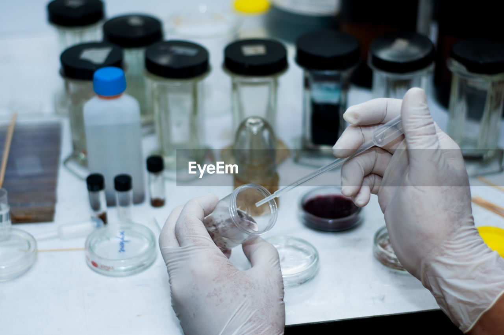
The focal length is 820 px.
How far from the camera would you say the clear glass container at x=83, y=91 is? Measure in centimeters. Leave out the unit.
82
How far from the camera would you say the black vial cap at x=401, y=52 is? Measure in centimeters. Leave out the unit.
81
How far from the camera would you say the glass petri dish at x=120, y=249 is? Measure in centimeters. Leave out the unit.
73
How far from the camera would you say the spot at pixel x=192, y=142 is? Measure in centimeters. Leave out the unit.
84
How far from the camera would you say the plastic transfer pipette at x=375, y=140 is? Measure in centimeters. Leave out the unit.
67
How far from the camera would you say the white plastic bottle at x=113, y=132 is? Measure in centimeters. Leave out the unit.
76
